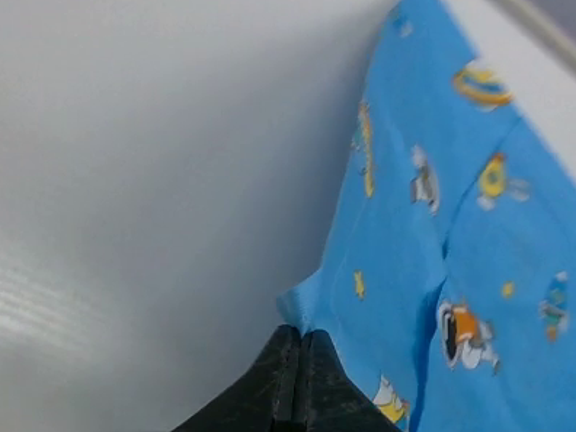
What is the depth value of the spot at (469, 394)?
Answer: 33.3 cm
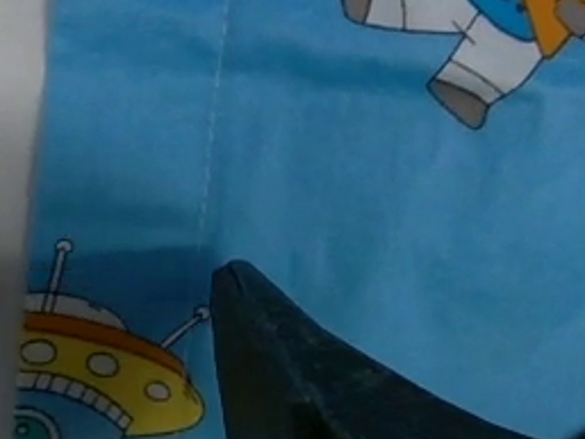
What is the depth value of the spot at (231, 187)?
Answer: 14.9 cm
